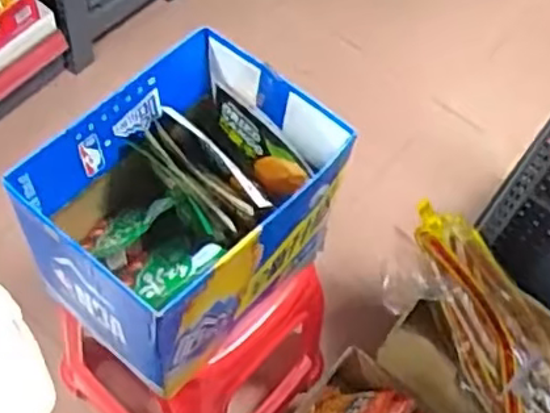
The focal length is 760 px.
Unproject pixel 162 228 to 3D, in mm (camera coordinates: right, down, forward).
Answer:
(-143, 28, 956)

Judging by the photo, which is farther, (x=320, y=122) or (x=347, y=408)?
(x=347, y=408)

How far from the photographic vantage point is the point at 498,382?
1246 millimetres

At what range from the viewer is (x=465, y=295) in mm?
1226

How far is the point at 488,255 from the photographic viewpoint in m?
1.205

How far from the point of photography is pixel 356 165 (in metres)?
1.732

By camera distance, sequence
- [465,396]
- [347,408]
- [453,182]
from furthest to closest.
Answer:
[453,182]
[465,396]
[347,408]

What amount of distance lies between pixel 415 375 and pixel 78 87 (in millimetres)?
975

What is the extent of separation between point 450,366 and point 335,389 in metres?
0.208

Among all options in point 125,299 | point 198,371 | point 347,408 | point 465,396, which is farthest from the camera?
point 465,396

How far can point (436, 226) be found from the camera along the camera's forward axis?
1.173m

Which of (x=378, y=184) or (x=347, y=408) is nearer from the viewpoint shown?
(x=347, y=408)

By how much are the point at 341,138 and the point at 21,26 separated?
0.926 metres

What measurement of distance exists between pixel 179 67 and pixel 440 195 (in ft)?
3.005

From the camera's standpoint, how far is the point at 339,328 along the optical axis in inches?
61.38

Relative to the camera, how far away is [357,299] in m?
1.544

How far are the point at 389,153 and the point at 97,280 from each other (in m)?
1.053

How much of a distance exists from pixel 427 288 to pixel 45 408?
2.770 feet

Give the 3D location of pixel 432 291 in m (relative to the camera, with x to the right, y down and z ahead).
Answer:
(0.242, 0.130, 1.183)

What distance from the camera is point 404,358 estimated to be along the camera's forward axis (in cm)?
128.4

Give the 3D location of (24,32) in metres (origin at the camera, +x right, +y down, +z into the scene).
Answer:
(-0.515, -0.357, 1.529)

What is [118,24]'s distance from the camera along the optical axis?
1.726 meters

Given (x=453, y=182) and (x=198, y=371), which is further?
(x=453, y=182)
